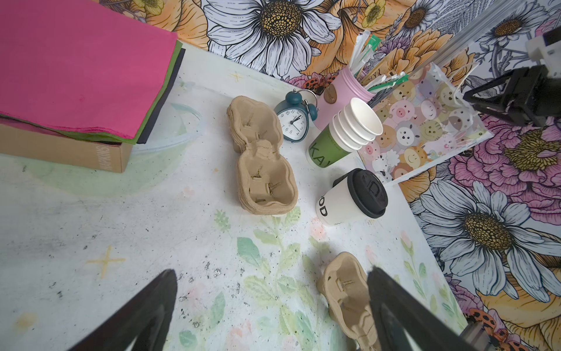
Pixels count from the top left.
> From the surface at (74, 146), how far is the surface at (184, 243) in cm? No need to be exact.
16
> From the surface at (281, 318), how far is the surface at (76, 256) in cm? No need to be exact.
26
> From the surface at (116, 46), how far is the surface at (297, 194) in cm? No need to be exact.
34
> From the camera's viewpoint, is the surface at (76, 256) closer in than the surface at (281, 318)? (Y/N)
Y
